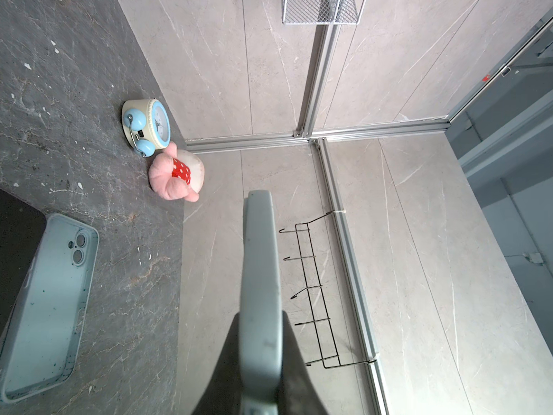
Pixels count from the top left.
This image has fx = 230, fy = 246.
Input: Tell me the distance between the camera and point [49, 295]. [m] A rough figure will do.
Output: 0.22 meters.
Input: From the camera, how far is point [81, 372]? [m] A rough figure will do.
Output: 0.26 meters.
Input: How far is point [81, 372] away from point [208, 283]? [m] A rough figure will do.
Output: 0.40 meters.
Input: How far is point [49, 295] from point [506, 294]? [m] A rough figure will do.
Output: 1.00 meters.
Input: Give me the depth of point [439, 100]. [m] A rough figure will do.
Output: 0.79 meters.
Input: Please report the distance between the lens and point [410, 287]. [m] A rough figure will do.
Output: 0.69 meters.
